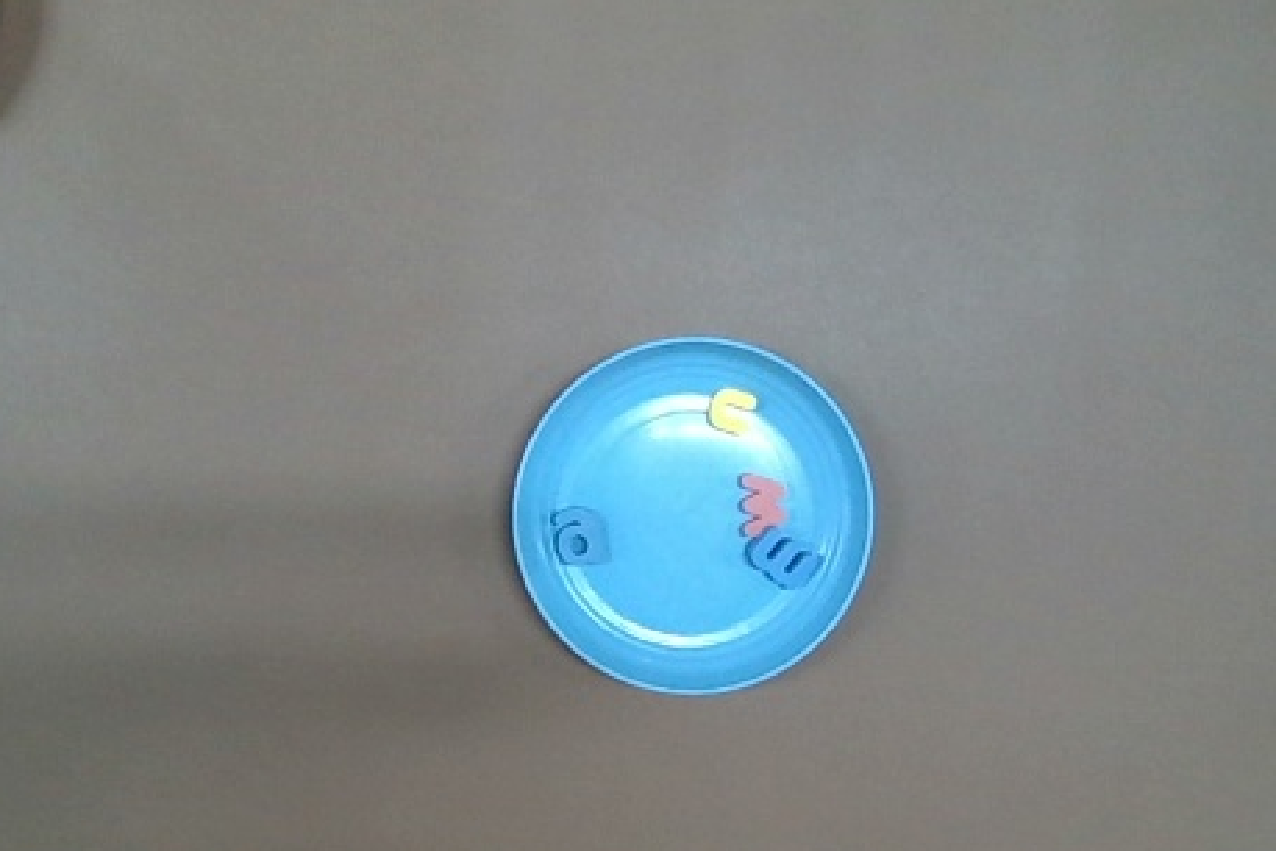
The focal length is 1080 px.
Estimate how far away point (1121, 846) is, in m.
0.638
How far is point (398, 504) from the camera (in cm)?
61.2
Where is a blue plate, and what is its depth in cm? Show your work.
Position in the image: (690, 524)
Edges: (512, 515), (871, 515)
Size in the image = 871 - 512 = 359 px
True size ≈ 19.7 cm
Distance = focal length * true size / size in the image = 1080 * 19.7 / 359 = 59.3 cm
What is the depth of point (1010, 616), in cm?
62.0
